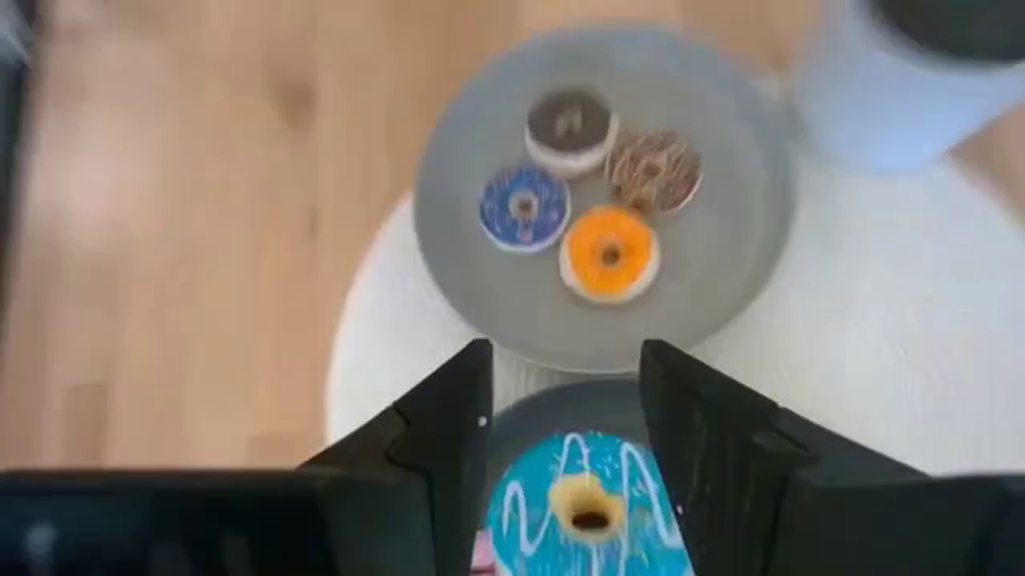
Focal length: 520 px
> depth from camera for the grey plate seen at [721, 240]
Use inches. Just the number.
10.2
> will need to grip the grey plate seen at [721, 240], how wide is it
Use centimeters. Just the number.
19.1
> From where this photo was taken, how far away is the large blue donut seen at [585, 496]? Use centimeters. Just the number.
20.2
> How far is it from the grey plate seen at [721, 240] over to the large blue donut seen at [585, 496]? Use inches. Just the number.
5.6
